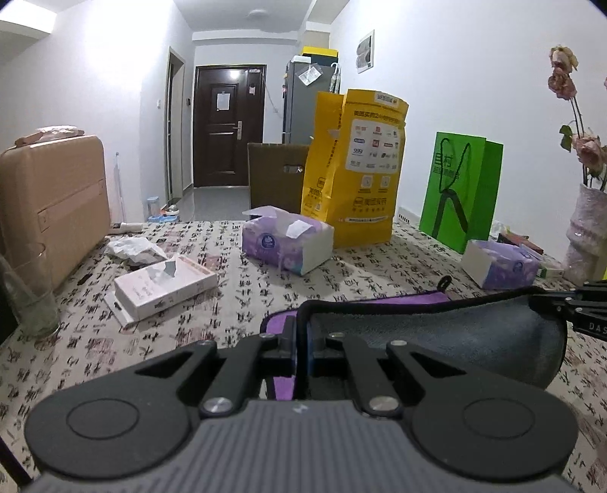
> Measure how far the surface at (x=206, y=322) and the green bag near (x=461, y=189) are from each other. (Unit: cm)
Somewhere around 58.8 cm.
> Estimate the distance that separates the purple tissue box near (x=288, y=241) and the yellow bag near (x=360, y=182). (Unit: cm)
Estimated: 17.5 cm.
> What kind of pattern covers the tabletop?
Dark, script-like characters on a pale background
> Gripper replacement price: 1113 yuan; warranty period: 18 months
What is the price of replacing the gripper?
The gripper replacement price is 1113 yuan.
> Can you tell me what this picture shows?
A black gripper reaches over a cluttered table holding tissue boxes, a yellow bag, a green bag, a glass and a vase of flowers, with a dark door in the background.
